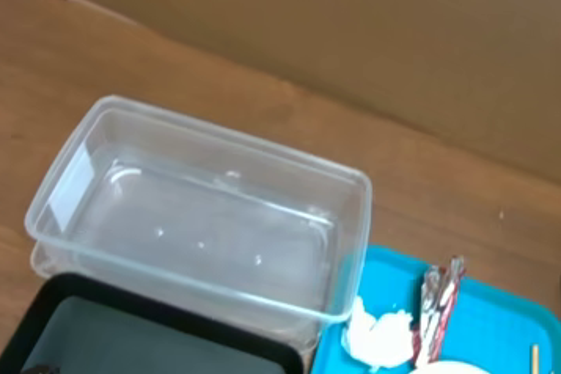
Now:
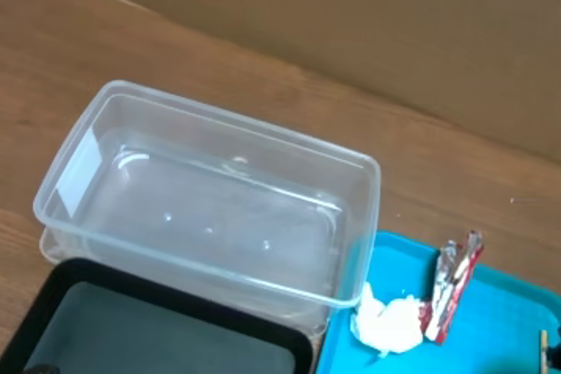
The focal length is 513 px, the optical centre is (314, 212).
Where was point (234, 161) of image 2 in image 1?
[227, 175]
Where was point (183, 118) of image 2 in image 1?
[175, 134]
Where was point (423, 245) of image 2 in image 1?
[413, 261]
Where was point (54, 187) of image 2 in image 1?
[46, 202]
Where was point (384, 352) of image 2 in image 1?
[375, 367]
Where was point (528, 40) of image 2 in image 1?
[516, 58]
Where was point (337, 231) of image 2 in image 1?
[328, 246]
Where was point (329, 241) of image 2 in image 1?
[320, 255]
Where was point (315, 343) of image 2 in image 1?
[306, 358]
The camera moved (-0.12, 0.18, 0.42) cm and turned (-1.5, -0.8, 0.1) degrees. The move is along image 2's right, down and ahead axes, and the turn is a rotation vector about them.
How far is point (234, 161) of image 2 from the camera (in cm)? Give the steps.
Same point in image 1: (227, 175)
Lens distortion: small
Corrected for the turn = (227, 175) rotated by (1.5, 0.8, -0.1) degrees = (234, 162)
Disparity in y = 162 − 161 = 1 px, too small to triangulate
Estimated depth ≈ 61.5 cm
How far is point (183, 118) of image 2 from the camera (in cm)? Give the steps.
Same point in image 1: (175, 134)
Lens distortion: small
Corrected for the turn = (175, 134) rotated by (1.5, 0.8, -0.1) degrees = (182, 121)
Disparity in y = 121 − 118 = 3 px, too small to triangulate
Estimated depth ≈ 56.7 cm
